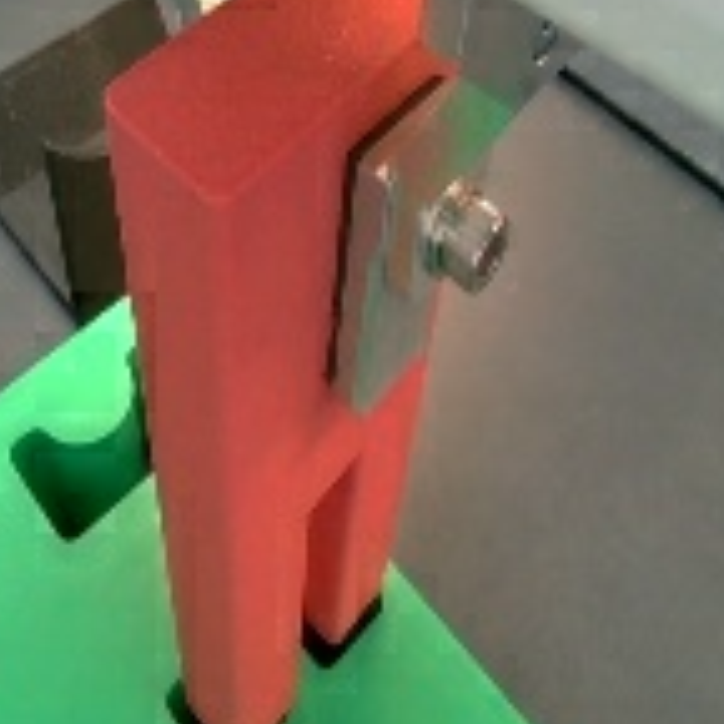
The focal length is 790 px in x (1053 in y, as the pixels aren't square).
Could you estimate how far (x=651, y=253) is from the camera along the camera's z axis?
1.348 ft

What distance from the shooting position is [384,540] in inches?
8.39

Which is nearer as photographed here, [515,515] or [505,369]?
[515,515]

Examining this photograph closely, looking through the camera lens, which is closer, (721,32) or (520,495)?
(721,32)

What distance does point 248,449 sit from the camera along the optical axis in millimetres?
131

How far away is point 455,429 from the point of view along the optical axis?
34.1 centimetres

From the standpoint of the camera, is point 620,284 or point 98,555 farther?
point 620,284

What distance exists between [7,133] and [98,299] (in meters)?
0.092

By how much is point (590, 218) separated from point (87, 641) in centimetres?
30.0

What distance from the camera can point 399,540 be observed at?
30.9 centimetres

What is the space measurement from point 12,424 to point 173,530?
0.427 ft

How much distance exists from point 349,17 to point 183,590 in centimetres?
9.8

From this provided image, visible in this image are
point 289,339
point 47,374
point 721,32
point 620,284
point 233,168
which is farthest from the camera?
point 620,284

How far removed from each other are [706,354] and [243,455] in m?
0.305

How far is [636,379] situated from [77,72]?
11.43 inches

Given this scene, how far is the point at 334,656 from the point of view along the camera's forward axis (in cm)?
23.5

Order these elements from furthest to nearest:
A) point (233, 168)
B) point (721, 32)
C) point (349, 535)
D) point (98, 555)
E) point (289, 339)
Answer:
point (98, 555) → point (349, 535) → point (289, 339) → point (233, 168) → point (721, 32)

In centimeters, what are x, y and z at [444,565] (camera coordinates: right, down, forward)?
(3.1, 5.9, 30.7)

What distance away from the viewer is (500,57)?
10.8cm

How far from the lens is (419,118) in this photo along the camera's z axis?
0.372 feet

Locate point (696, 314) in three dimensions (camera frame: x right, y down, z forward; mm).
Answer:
(155, -16, 392)

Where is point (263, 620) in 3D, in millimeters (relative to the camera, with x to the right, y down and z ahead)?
(-22, 43, 171)

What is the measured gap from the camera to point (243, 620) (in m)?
0.162
